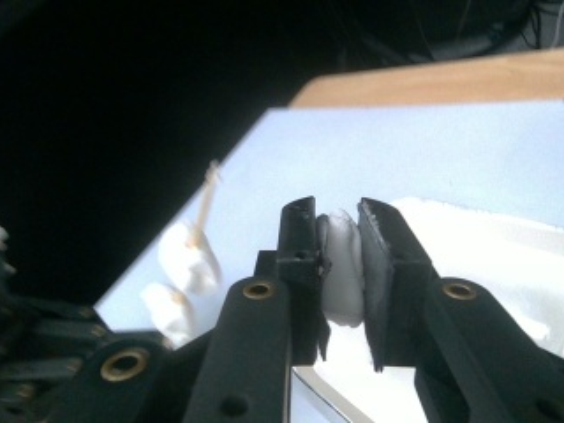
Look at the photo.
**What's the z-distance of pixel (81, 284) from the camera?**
1.048m

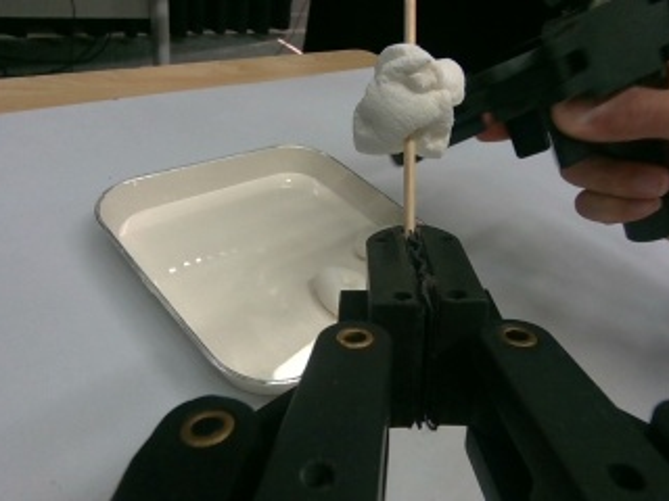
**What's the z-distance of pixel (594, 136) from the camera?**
0.185m

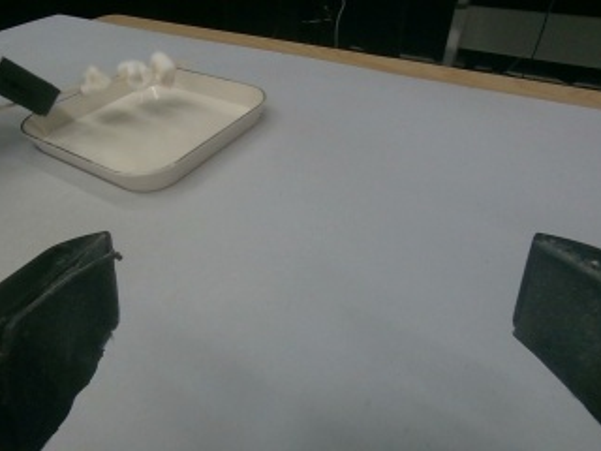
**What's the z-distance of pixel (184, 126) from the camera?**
0.324m

